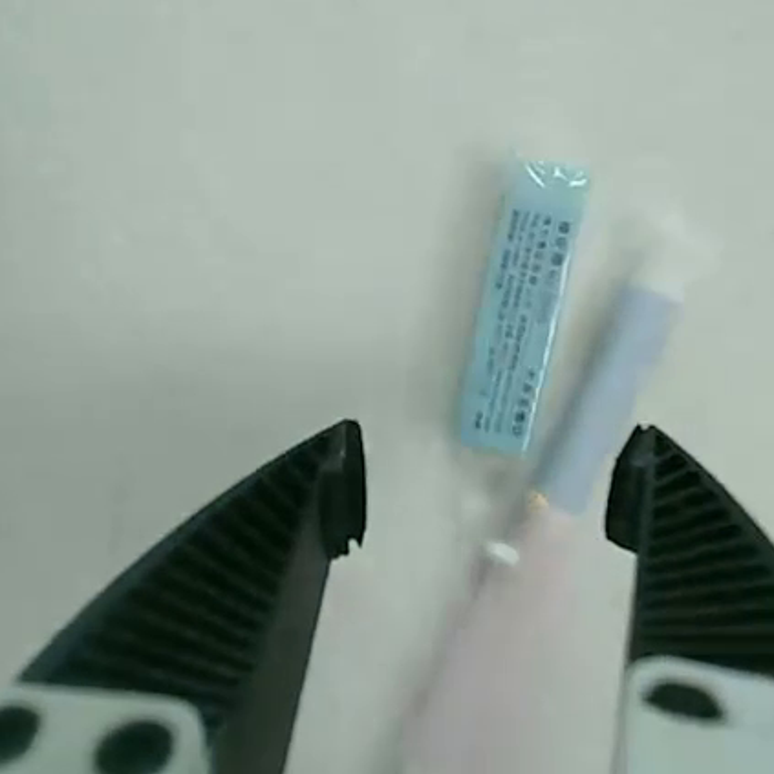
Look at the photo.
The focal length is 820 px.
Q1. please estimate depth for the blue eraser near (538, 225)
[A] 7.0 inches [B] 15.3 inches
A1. A

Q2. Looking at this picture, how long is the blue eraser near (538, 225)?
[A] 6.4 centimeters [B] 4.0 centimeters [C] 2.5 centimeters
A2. A

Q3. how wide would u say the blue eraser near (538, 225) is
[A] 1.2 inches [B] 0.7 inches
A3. B

